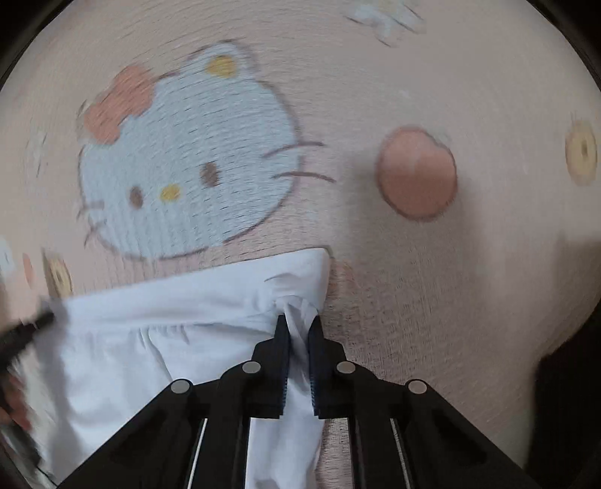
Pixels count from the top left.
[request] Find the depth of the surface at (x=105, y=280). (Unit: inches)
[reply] 5.4
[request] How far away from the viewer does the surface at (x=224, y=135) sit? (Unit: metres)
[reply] 0.122
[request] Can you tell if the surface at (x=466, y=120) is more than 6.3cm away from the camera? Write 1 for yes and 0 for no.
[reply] 1
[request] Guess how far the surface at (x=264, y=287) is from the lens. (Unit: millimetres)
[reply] 124
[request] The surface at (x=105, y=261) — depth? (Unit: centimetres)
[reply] 13.7
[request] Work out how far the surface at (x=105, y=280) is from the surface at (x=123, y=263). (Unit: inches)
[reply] 1.2
